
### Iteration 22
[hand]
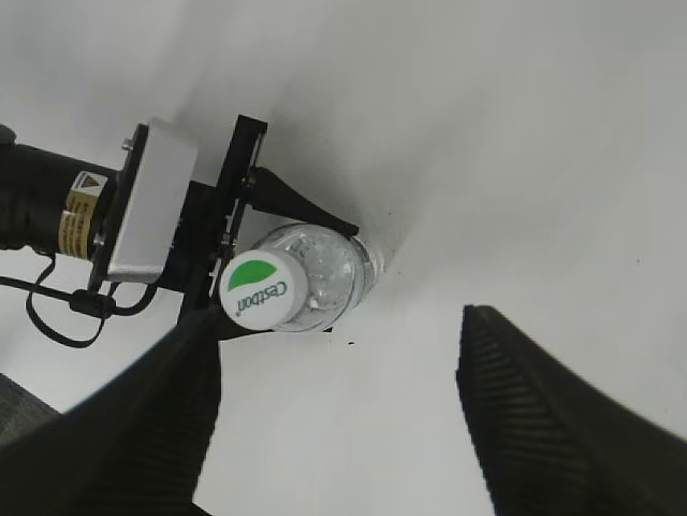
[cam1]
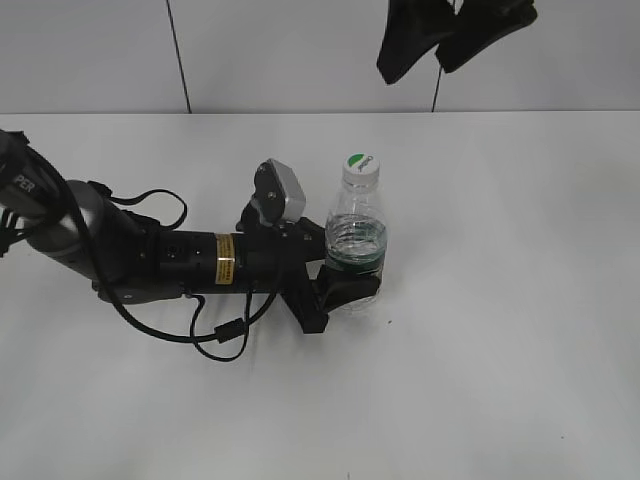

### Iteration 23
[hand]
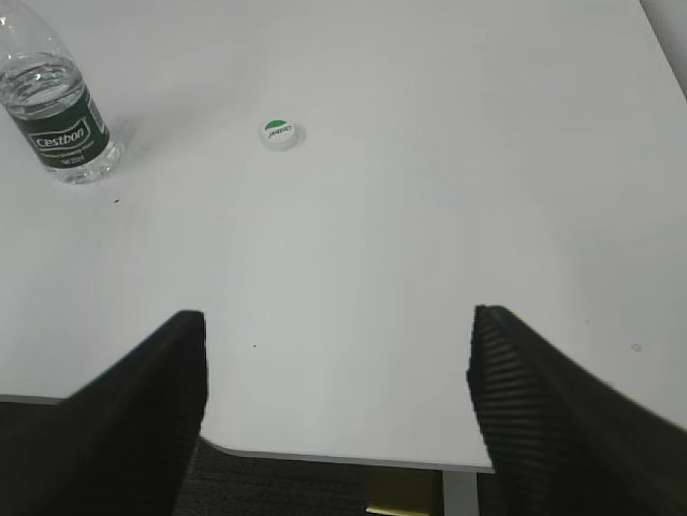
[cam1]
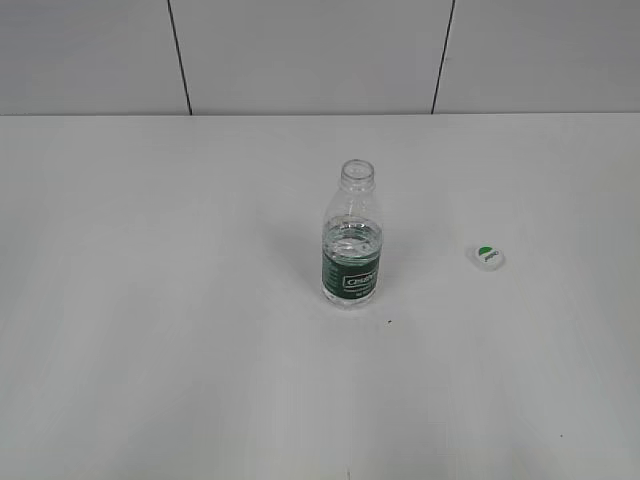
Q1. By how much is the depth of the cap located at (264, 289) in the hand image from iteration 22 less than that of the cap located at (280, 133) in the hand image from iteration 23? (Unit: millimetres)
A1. 277

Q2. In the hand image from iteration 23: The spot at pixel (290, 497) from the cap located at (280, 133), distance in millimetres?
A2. 722

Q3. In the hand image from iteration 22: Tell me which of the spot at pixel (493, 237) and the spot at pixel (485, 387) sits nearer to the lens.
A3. spot at pixel (485, 387)

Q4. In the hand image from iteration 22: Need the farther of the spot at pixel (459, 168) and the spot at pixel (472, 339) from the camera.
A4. spot at pixel (459, 168)

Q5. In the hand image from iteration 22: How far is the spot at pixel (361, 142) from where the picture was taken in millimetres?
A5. 375

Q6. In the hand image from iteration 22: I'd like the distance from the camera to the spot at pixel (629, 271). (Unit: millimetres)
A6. 343

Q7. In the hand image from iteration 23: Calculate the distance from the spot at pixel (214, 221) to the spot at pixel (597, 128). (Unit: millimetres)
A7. 364

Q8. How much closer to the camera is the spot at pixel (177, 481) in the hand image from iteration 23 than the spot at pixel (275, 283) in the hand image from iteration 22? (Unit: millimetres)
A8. 100

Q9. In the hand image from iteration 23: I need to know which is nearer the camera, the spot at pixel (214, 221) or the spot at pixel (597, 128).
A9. spot at pixel (214, 221)

